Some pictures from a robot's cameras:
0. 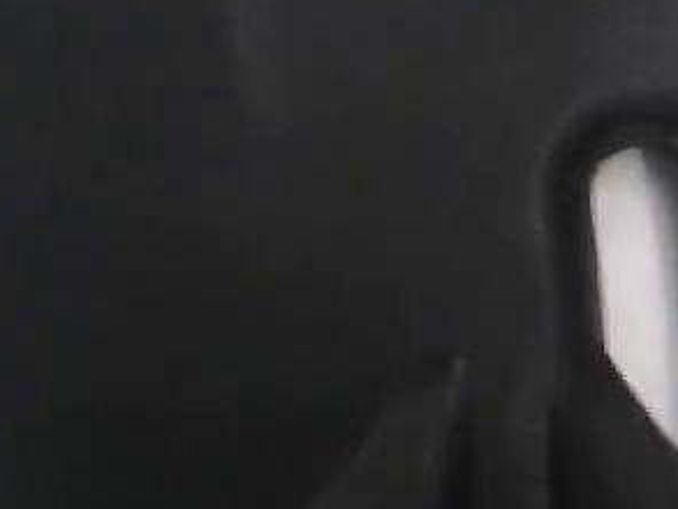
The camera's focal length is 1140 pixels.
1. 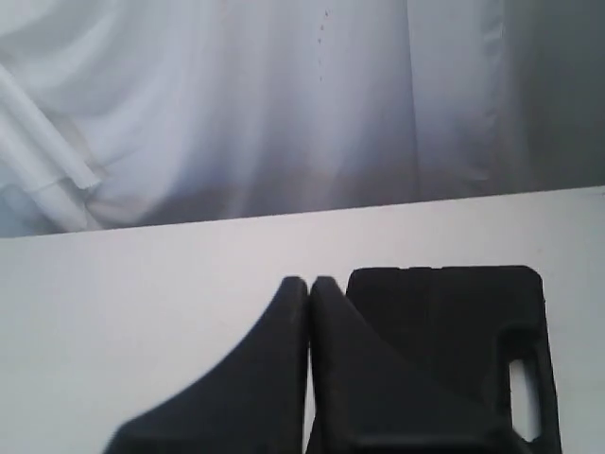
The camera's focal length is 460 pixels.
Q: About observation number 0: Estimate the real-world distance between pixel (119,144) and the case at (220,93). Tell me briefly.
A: Straight-line distance, pixel (119,144) to the case at (220,93): 2.6 cm.
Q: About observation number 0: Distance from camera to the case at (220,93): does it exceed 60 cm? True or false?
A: false
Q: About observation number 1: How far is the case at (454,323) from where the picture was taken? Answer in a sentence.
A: The distance between the camera and the case at (454,323) comes out to 48.4 cm.
